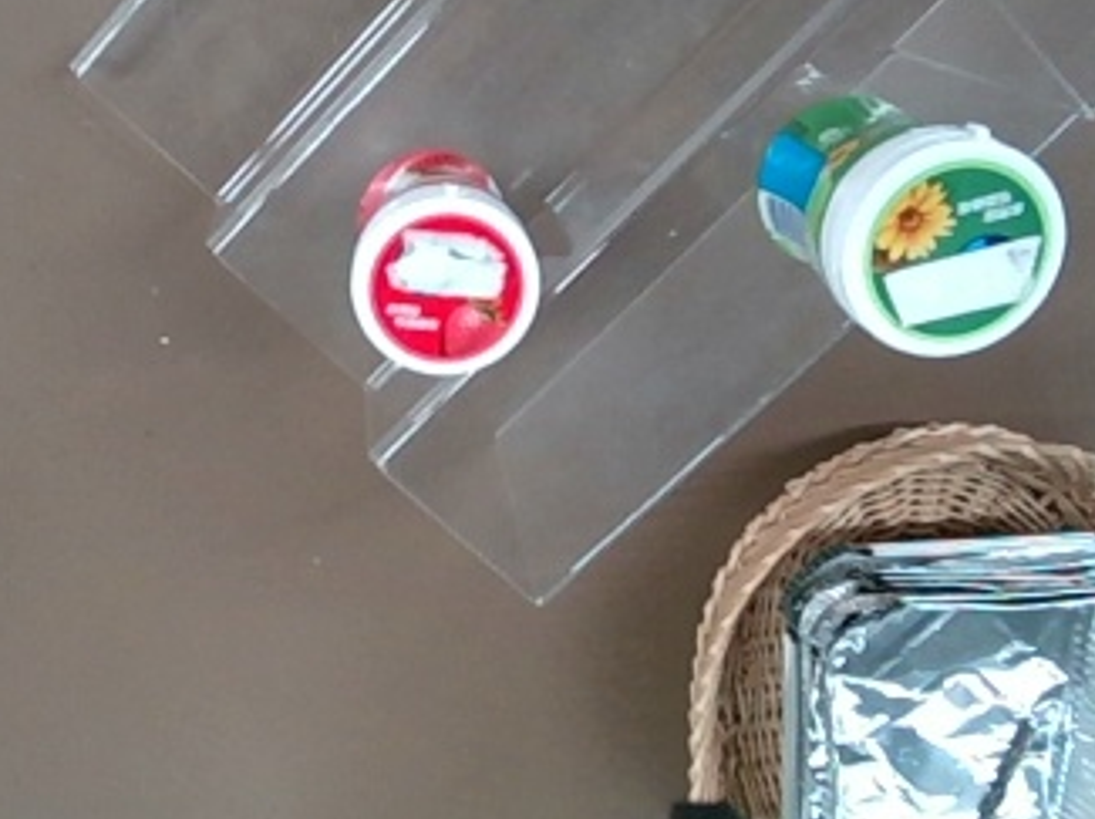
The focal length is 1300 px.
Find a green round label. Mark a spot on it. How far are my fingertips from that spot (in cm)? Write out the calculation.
Where the fingertips would meet: pixel (294, 812), depth ~ 15.5 cm
Green round label: pixel (955, 254), depth ~ 30.9 cm
Forward = object depth - fingertip depth = 30.9 - 15.5 = 15.4 cm
Right of the fingertips ~ 14.8 cm
Down from the fingertips ~ -8.0 cm
Total distance = sqrt(forward**2 + right**2 + down**2) = sqrt(15.4**2 + 14.8**2 + (-8.0)**2) = 22.8 cm
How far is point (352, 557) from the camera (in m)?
0.598
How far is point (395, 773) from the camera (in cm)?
63.8
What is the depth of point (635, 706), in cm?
62.6
